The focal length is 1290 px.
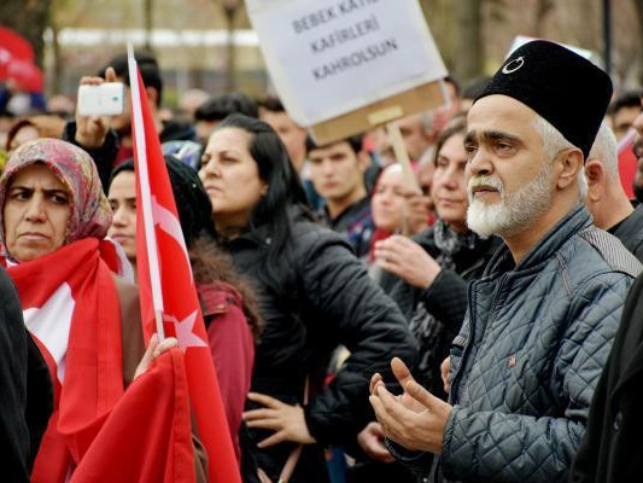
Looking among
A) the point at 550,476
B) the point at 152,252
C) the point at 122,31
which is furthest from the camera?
the point at 122,31

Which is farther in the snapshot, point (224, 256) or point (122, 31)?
point (122, 31)

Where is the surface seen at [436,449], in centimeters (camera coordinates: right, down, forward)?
(31, 56, 348)

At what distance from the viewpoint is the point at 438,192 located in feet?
18.5

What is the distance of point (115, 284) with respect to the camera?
4.40 meters

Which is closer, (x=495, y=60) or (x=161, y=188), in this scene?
(x=161, y=188)

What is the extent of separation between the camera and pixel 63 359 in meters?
4.19

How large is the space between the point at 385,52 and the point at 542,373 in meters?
3.02

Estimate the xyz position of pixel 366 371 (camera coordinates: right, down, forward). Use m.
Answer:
(0.19, 0.54, 5.36)

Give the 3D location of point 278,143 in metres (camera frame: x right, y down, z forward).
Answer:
(-0.20, -0.45, 5.84)

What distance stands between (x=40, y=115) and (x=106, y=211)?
331 cm

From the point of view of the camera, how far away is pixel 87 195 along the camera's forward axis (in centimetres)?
457

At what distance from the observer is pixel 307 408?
5.43 meters

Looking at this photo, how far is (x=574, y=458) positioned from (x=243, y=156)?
2.97m

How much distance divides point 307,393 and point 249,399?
0.29m

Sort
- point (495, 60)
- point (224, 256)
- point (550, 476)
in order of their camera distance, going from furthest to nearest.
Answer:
1. point (495, 60)
2. point (224, 256)
3. point (550, 476)

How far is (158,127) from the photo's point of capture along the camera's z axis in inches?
326

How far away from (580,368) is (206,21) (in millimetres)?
56117

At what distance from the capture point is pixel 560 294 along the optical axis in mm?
3417

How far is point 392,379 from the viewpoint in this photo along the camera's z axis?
5440 millimetres

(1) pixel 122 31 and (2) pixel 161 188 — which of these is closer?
(2) pixel 161 188

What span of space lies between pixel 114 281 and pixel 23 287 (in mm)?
303

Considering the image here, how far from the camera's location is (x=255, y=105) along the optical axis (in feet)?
30.2
